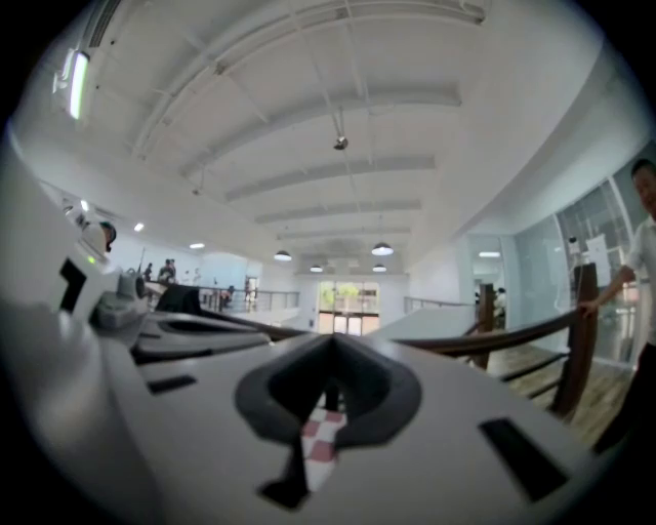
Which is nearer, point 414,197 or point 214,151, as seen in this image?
point 214,151

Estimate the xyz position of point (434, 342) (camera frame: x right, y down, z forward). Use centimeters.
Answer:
(36.8, 30.4, 45.7)

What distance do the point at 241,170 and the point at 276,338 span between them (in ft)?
12.47

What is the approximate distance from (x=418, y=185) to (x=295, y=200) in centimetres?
315.5

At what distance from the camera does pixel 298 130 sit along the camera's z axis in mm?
2102

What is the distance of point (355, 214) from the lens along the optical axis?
14.324 feet

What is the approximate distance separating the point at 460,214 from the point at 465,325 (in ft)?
5.28

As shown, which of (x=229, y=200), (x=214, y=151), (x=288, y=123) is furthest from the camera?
(x=229, y=200)

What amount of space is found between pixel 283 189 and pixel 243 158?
1201 mm

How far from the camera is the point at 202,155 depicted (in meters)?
2.29

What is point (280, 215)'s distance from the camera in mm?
4694

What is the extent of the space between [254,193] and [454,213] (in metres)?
4.36

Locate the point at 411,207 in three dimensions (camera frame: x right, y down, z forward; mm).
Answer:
(2102, -1358, 3713)

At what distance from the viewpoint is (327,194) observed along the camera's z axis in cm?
378.0

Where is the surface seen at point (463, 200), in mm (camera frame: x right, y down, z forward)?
(1936, -860, 1779)

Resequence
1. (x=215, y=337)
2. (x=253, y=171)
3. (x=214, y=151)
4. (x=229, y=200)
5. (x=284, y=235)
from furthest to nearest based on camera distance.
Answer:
(x=284, y=235)
(x=229, y=200)
(x=253, y=171)
(x=214, y=151)
(x=215, y=337)

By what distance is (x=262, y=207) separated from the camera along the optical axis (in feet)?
14.33

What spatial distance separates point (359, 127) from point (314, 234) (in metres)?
3.78

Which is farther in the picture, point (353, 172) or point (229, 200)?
point (229, 200)

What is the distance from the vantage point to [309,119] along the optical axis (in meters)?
1.74

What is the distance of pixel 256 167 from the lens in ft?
9.56

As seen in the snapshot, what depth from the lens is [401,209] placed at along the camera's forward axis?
379.5 cm
